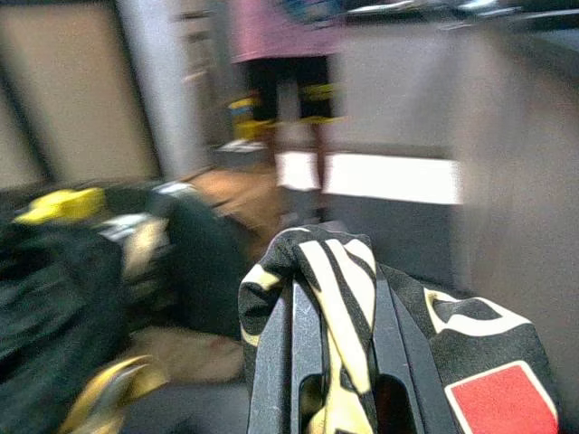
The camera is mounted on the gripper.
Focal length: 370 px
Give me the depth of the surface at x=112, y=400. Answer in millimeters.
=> 253 millimeters
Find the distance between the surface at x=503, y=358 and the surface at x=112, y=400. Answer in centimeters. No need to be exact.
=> 25 centimeters
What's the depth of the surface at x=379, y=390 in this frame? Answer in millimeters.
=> 69 millimeters
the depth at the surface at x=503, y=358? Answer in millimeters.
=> 105 millimeters
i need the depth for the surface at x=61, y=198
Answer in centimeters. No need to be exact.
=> 37 centimeters
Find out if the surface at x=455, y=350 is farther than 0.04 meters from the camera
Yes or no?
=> yes
